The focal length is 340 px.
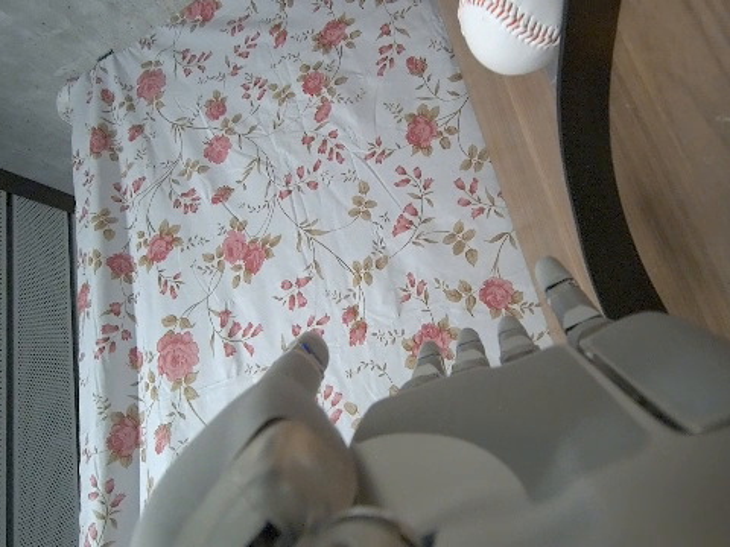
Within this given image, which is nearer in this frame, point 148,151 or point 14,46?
point 148,151

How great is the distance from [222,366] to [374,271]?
0.304 m

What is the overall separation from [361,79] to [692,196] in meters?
0.601

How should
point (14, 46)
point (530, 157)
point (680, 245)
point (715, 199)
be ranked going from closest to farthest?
point (715, 199), point (680, 245), point (530, 157), point (14, 46)

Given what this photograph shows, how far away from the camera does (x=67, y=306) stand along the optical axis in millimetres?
1414

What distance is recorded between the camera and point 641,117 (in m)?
0.176

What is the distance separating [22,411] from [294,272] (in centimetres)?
124.1

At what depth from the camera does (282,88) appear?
70.2 centimetres

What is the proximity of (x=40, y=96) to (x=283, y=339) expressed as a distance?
118.6 cm

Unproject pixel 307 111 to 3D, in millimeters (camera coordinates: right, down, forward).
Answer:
(-109, -288, 670)

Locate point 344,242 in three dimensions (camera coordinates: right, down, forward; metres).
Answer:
(-0.034, -0.049, 0.586)

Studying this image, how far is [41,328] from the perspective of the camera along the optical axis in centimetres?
130.5

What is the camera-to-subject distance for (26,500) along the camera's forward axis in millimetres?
1109

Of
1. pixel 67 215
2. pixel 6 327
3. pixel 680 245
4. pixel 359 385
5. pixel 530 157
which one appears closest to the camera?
pixel 680 245

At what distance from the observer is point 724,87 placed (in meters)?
0.127

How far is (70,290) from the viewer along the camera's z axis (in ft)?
4.736

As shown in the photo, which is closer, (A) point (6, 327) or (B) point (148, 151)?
(B) point (148, 151)

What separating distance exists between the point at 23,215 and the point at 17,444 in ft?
2.545

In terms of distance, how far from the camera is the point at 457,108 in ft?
1.895

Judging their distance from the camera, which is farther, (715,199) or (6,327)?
(6,327)

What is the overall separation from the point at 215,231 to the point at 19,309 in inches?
44.20

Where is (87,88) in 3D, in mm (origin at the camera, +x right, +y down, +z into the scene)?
(-684, -419, 884)

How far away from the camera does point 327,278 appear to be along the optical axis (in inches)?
22.78
